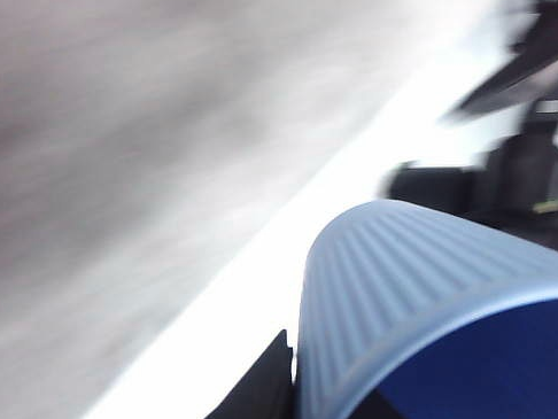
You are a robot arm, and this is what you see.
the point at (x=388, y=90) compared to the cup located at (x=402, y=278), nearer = the cup located at (x=402, y=278)
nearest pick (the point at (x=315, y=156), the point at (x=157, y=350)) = the point at (x=157, y=350)
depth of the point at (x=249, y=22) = 291 mm
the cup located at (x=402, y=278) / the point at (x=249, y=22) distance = 234 mm
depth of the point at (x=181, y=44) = 254 mm
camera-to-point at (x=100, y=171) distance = 223 mm
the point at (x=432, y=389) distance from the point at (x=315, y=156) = 224 mm
